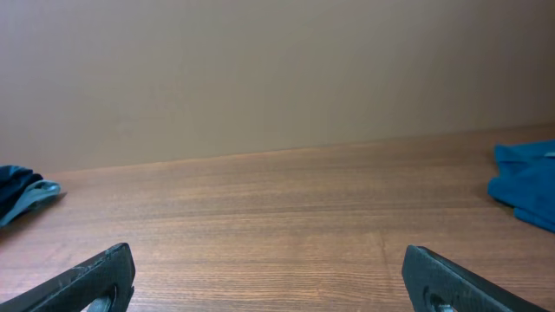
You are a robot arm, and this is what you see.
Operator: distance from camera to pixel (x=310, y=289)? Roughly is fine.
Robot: 30 centimetres
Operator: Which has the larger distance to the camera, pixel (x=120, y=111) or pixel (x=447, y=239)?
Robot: pixel (x=120, y=111)
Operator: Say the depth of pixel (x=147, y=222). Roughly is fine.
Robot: 47 centimetres
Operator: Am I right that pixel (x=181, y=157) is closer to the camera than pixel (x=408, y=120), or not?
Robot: no
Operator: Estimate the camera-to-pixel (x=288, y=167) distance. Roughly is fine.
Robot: 56 centimetres
